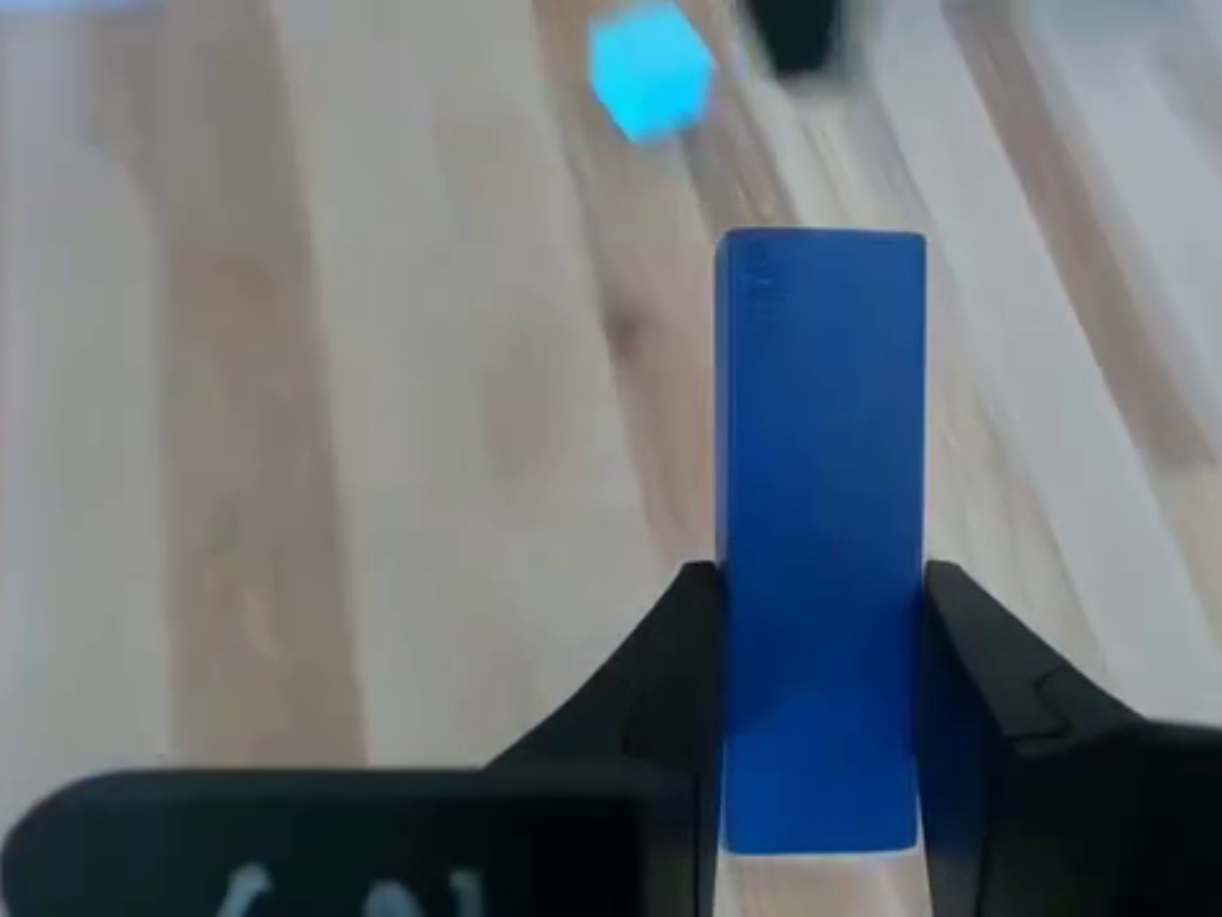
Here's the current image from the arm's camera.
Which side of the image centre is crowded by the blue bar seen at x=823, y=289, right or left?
right

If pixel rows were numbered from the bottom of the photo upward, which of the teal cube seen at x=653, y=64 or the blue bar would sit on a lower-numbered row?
the blue bar

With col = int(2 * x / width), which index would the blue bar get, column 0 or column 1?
column 1

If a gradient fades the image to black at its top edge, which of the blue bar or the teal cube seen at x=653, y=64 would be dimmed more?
the teal cube

